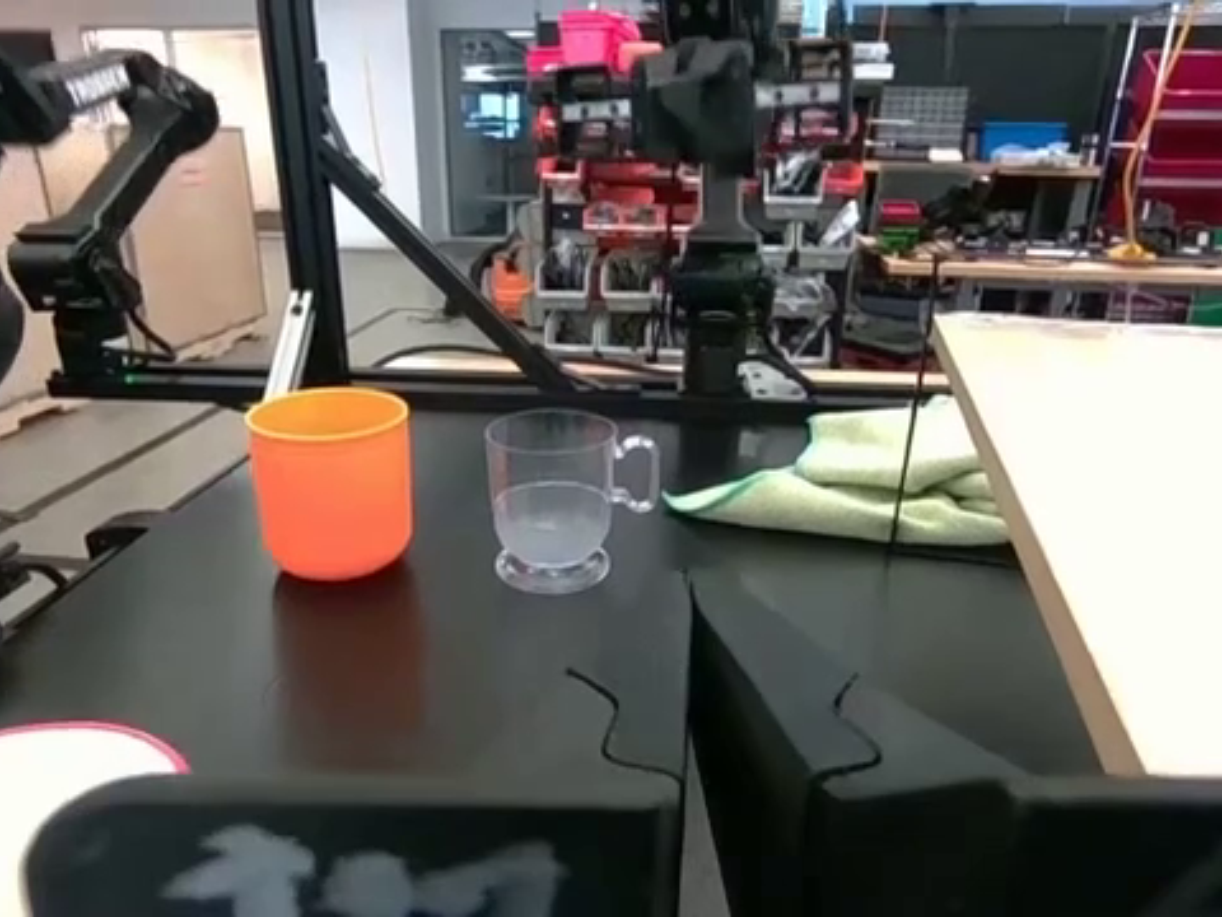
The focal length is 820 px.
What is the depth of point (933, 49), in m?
3.772
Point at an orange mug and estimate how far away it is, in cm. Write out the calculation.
Location: (332, 480)
Edge pixels: (256, 492), (410, 475)
Size in pixels = sqrt((410 - 256)**2 + (492 - 475)**2) = 155 px
Real size ~ 8.2 cm
Depth = focal length * real size / size in pixels = 820 * 8.2 / 155 = 43.4 cm
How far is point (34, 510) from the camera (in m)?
2.575
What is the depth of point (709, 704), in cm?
8.6
